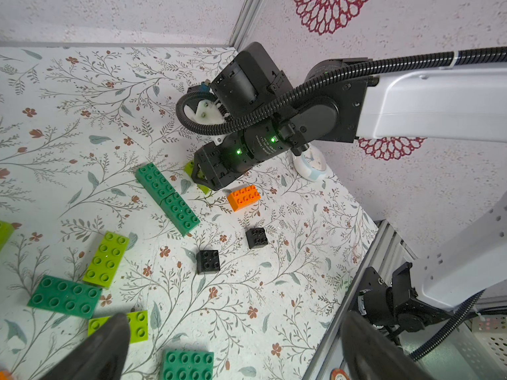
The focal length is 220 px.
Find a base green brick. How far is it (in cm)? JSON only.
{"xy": [186, 367], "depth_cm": 28.0}
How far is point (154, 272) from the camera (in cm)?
32.9
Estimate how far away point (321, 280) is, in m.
0.473
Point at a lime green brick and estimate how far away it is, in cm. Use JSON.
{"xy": [105, 263], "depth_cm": 29.0}
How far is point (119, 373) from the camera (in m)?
0.086
